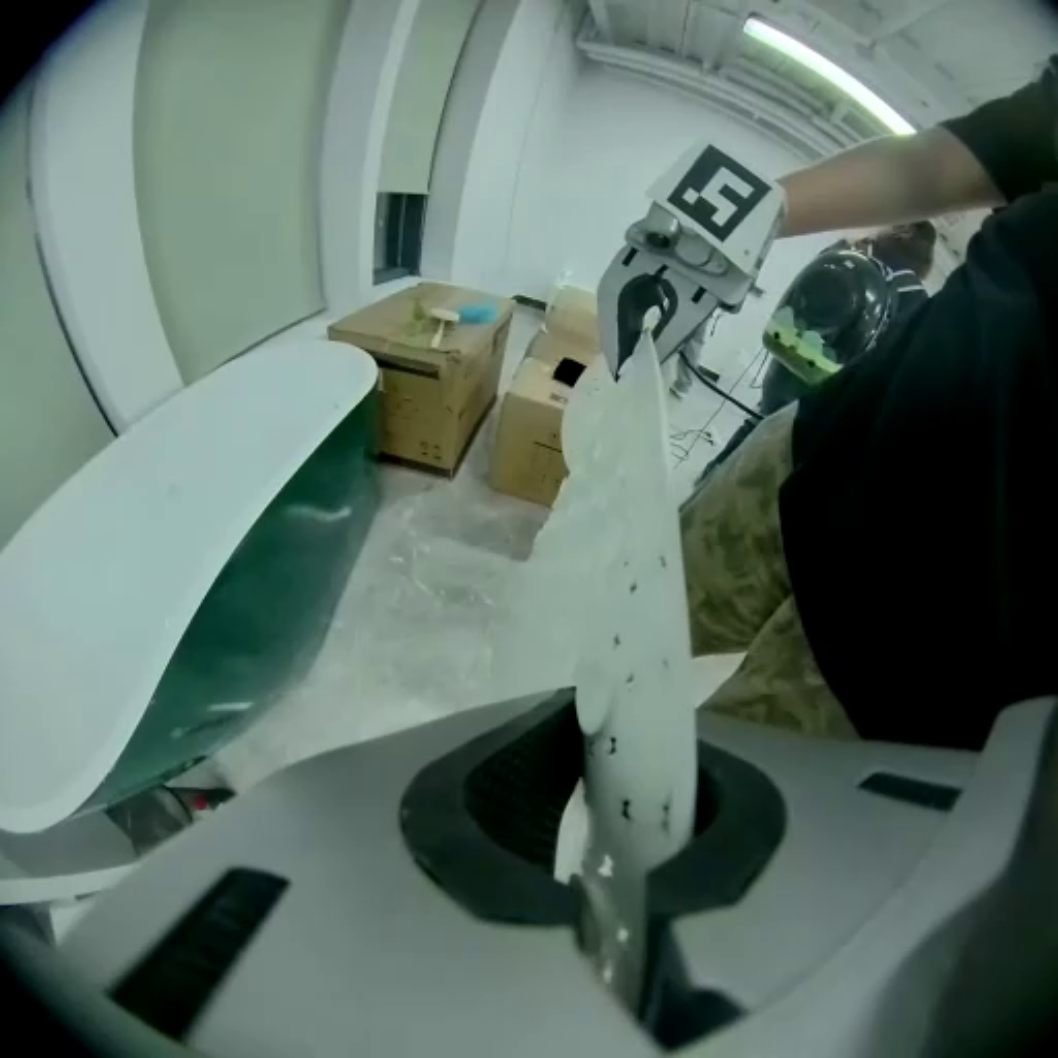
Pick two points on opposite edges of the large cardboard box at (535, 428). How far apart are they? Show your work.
Physical size: about 50.9 cm
Opposite edges: (523, 496), (547, 364)
Size in the image = sqrt((547 - 523)^2 + (496 - 364)^2) = 134 px
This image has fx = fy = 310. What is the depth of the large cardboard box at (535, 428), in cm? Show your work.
Depth = focal length * physical size / size in the image = 310 * 50.9 / 134 = 117.8 cm
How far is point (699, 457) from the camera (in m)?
2.01
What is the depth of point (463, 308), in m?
1.04
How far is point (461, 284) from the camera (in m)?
1.80
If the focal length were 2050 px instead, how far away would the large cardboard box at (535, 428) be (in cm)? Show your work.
Depth = focal length * physical size / size in the image = 2050 * 50.9 / 134 = 778.7 cm
